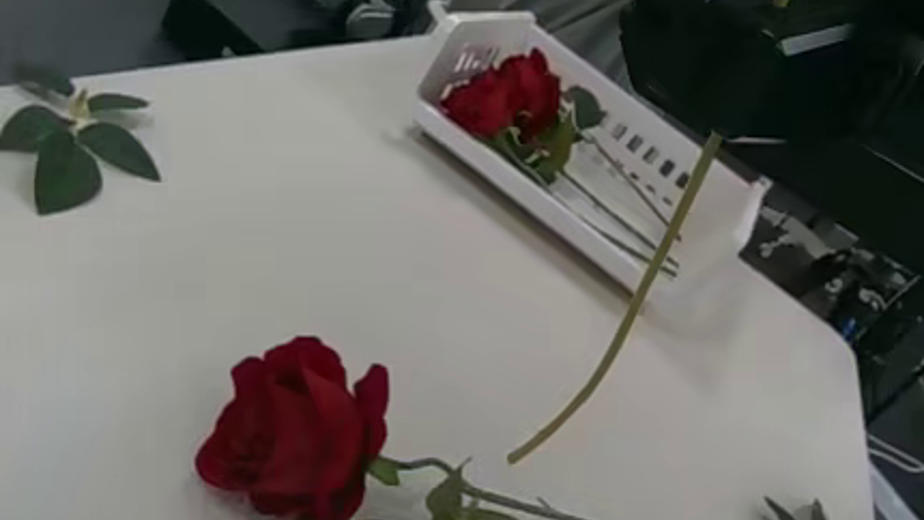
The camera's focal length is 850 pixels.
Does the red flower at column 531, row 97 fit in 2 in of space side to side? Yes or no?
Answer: No
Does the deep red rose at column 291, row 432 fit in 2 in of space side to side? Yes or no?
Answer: No
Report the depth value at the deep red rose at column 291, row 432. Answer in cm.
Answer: Approx. 37.0 cm
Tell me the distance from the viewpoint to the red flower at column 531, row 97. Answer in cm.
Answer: Approx. 87.1 cm
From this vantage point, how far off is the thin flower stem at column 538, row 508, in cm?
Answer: Approx. 50.9 cm
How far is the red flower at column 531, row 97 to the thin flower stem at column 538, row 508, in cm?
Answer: Approx. 48.8 cm
